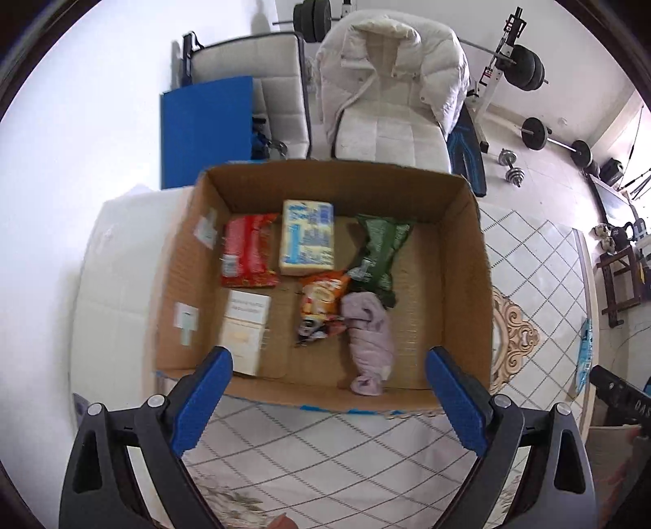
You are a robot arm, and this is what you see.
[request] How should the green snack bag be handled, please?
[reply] Grip gently to avoid crushing it.
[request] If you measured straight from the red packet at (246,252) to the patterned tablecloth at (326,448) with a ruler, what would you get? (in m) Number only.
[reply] 0.279
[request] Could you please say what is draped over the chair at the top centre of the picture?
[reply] A white puffy jacket.
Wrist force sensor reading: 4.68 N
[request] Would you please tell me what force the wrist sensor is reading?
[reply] The wrist force sensor is reading 4.68 N.
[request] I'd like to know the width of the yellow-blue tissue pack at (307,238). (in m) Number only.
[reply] 0.064
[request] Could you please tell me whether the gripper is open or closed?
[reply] The gripper is open.
